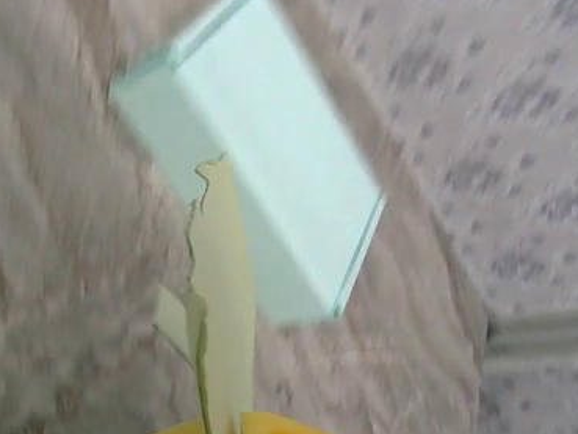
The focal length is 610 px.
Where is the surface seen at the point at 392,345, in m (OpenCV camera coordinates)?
(0.072, 0.091, 0.444)

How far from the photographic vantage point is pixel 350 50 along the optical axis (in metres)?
0.498

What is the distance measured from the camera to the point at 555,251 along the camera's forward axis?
1.964 feet

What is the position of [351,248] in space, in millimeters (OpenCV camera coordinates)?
(33, 17, 335)

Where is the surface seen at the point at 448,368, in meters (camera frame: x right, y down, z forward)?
(0.129, 0.124, 0.514)

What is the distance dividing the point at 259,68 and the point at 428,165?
312 millimetres

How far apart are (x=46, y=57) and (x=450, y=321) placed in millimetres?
410

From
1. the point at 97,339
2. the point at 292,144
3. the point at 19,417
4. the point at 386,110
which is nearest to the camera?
the point at 19,417

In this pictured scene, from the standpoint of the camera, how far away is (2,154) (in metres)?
0.219

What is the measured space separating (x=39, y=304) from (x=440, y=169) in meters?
0.431

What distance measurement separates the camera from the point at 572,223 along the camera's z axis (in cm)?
57.4

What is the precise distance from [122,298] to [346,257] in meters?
0.127

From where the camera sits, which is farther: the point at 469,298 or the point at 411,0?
the point at 469,298

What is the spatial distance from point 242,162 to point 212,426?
0.204m

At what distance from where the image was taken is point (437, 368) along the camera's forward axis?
1.631 ft

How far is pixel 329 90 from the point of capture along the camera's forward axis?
1.478 ft

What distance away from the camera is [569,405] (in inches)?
23.40

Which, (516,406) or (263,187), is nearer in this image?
(263,187)

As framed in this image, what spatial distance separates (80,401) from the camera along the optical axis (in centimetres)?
22.5

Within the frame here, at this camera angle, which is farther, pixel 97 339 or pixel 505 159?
pixel 505 159

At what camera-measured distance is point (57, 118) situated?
244 mm

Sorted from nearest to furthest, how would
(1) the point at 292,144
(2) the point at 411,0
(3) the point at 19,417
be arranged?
(3) the point at 19,417
(1) the point at 292,144
(2) the point at 411,0

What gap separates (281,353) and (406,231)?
21.0cm
